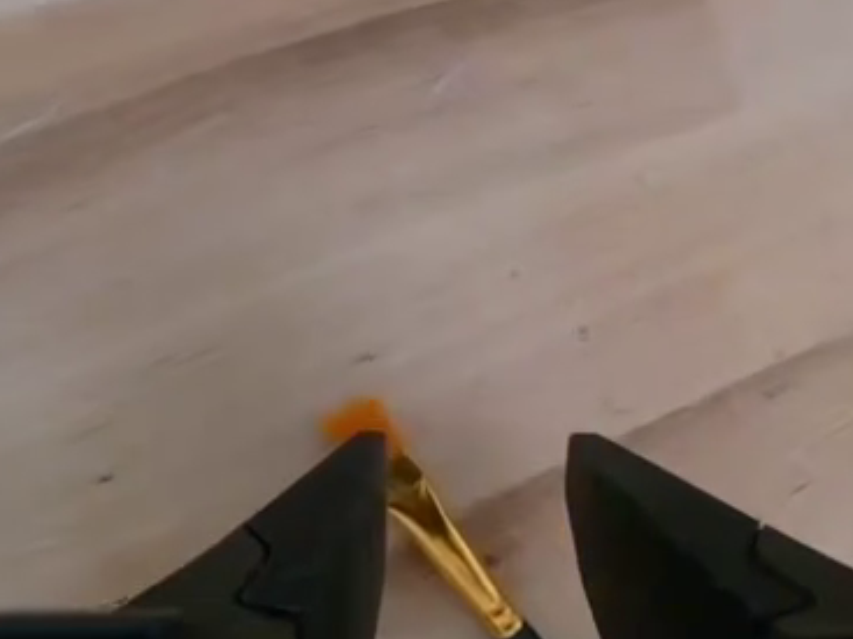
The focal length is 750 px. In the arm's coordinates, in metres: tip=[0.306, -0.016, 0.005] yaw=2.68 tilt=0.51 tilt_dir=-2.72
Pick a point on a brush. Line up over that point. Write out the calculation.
Brush: pixel (414, 505)
Going straight down, the gripper lands at: (460, 465)
Offset right in the picture ≈ -0.008 m
Offset up in the picture ≈ -0.005 m
Picture right, in the arm's axes = (cos(yaw), sin(yaw)) = (cos(2.68), sin(2.68)) = (-0.895, 0.445)
Picture up, in the arm's axes = (-sin(yaw), cos(yaw)) = (-0.445, -0.895)
Move = offset right · picture right + offset up · picture up = -0.008 · (-0.895, 0.445) + (-0.005) · (-0.445, -0.895) = (0.009, 0.001) m
New position = tip + move = (0.306, -0.016) + (0.009, 0.001) = (0.315, -0.015) m
Distance to move = √(0.009² + 0.001²) = 0.009 m
Lined up before moving (within 0.02 m)? 0.009 < 0.02, so yes
